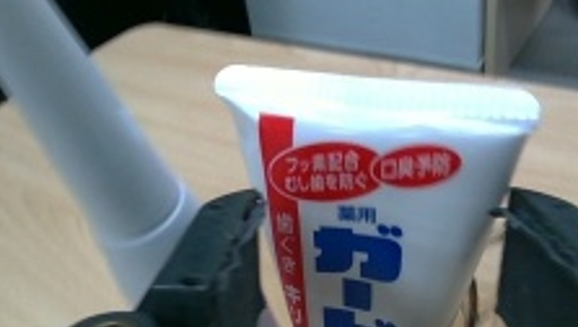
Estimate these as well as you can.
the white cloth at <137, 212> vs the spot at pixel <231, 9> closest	No white cloth in this image
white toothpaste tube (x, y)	<374, 276>
